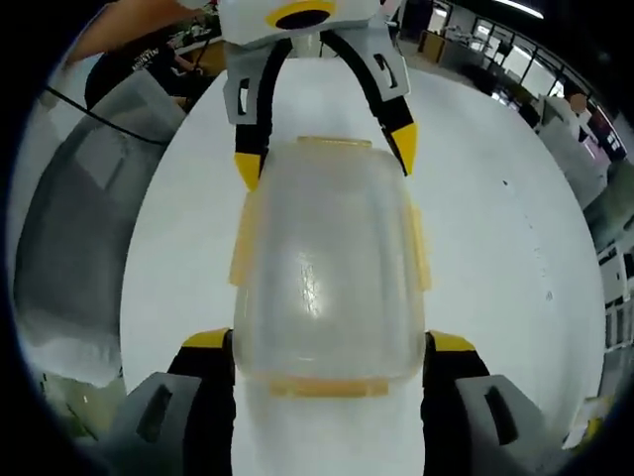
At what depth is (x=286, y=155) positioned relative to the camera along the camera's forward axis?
0.531 ft

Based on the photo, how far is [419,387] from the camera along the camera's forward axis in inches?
5.64

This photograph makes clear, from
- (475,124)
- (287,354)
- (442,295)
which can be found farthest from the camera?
(475,124)

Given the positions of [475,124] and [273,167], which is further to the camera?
[475,124]

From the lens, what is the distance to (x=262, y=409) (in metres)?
0.133

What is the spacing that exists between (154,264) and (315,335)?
0.198 m

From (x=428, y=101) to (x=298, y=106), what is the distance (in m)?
0.290

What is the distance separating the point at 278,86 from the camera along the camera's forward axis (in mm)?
337

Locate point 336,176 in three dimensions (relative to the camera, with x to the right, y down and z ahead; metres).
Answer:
(0.009, -0.053, 0.163)

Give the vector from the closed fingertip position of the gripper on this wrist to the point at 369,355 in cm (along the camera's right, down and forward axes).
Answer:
(1.8, 2.2, -0.3)

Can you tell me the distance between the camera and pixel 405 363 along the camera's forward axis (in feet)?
0.401

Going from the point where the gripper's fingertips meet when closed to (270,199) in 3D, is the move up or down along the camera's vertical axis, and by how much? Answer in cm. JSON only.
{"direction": "up", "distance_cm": 8.6}

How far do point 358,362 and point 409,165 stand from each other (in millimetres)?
152

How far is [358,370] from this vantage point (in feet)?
0.392

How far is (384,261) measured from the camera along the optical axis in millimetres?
154

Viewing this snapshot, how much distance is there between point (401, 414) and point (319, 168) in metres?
0.230

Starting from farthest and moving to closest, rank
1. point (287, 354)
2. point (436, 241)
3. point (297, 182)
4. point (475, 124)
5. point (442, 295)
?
point (475, 124)
point (436, 241)
point (442, 295)
point (297, 182)
point (287, 354)

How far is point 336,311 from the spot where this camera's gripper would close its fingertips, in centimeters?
1.3

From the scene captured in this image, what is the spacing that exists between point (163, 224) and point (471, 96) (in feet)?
2.751

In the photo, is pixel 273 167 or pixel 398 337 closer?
pixel 398 337

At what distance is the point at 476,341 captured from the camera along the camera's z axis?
15.9cm

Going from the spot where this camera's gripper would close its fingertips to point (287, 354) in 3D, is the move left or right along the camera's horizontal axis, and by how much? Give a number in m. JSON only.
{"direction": "left", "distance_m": 0.036}

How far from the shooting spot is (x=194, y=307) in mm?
166

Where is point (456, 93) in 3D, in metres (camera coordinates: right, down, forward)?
(0.387, -0.437, 0.412)

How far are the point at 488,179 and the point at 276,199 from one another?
0.329 meters

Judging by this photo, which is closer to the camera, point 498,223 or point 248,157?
point 248,157

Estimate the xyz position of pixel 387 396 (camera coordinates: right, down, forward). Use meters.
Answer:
(0.055, 0.136, 0.141)
